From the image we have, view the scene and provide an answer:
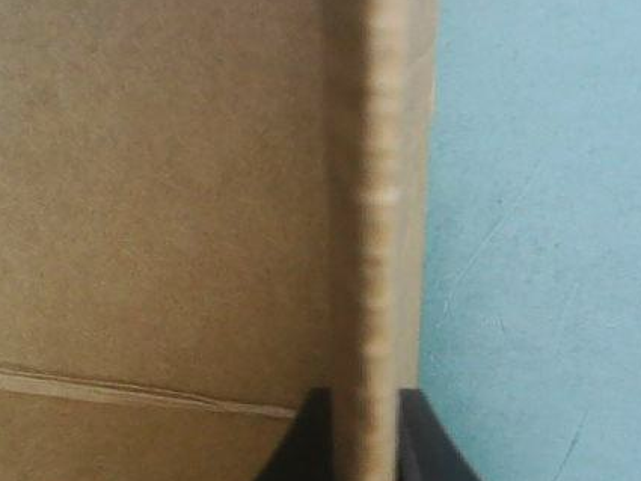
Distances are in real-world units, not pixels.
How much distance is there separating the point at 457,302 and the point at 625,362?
0.244 feet

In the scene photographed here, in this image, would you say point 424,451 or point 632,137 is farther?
point 632,137

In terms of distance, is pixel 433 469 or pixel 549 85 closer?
pixel 433 469

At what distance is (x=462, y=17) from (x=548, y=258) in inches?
4.76

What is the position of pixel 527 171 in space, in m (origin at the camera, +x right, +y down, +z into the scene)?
(0.093, -0.031, 0.331)

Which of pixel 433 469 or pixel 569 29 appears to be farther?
pixel 569 29

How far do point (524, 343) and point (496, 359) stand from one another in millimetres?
14

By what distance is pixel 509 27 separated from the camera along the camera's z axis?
1.135ft

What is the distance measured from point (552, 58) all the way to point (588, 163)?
0.053 m

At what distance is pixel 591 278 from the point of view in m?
0.319

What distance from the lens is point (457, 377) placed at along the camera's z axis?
1.039 feet

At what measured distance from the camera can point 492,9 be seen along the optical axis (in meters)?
0.349

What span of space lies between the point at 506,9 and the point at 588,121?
66mm

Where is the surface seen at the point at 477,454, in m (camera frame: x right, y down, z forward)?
(0.066, 0.090, 0.310)

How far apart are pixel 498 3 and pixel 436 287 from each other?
138 mm

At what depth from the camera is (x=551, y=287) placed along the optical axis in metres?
0.320

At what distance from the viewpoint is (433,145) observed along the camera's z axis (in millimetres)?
338

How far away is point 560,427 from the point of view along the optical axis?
308 millimetres

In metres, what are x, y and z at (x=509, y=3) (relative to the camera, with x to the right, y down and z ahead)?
(0.089, -0.111, 0.348)

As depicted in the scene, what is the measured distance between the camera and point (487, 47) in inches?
13.59

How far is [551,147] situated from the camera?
33.2 cm
